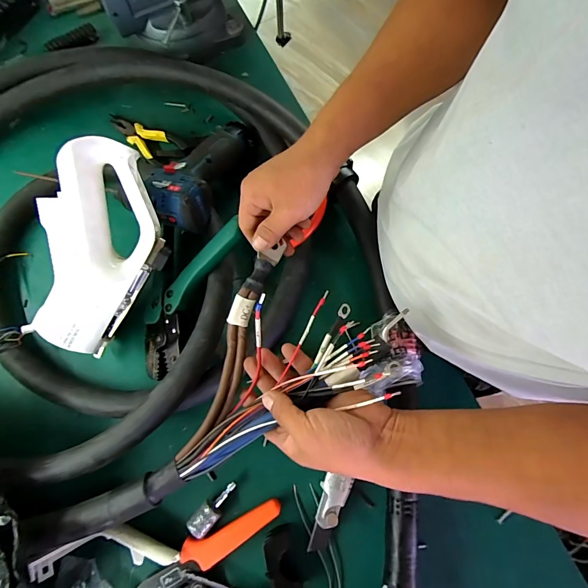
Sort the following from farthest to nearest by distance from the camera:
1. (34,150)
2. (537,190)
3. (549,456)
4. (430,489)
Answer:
(34,150), (430,489), (549,456), (537,190)

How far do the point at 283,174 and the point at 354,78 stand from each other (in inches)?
3.91

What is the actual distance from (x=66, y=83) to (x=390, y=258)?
527 millimetres

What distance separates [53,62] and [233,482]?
638 millimetres

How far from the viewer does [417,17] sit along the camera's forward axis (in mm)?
286

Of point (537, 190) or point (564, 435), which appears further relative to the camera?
point (564, 435)

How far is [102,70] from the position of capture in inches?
20.13

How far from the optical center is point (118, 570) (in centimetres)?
37.8

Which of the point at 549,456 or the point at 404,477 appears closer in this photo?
the point at 549,456

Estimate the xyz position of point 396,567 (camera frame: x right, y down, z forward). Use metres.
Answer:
(0.097, 0.260, 0.339)

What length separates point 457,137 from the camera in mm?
237

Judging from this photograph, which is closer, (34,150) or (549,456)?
(549,456)

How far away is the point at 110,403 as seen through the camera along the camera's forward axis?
0.402m

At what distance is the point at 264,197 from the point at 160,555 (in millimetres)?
369

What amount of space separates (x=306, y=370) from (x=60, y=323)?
26.7 cm

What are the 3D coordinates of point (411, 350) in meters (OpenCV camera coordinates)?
(0.129, 0.062, 0.393)

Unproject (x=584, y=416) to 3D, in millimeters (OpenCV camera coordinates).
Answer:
(214, 90, 263)

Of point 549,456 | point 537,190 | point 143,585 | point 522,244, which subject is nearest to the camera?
point 537,190

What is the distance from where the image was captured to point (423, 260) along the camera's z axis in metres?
0.314

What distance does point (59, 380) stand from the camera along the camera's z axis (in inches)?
16.43

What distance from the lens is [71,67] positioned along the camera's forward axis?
51.7cm

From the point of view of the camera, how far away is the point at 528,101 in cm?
18.2

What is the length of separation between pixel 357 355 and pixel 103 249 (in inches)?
11.35
